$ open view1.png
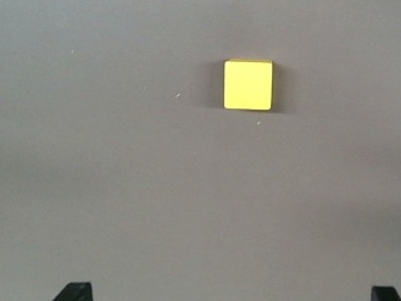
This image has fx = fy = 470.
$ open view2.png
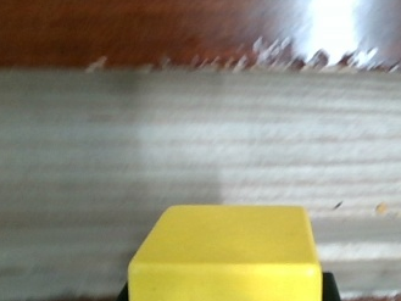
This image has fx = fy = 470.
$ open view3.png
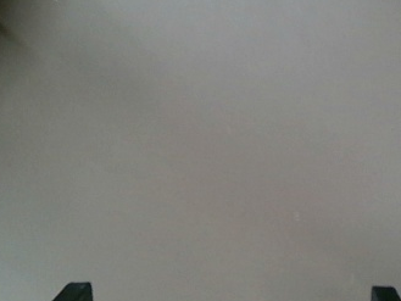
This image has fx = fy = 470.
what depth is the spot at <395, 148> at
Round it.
approximately 0.51 m

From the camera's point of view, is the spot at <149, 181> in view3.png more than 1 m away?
nope

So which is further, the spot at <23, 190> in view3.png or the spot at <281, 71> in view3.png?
the spot at <23, 190> in view3.png

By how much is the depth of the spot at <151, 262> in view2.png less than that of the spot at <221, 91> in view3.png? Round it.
0.44 m

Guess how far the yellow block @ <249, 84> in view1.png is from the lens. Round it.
approximately 0.49 m

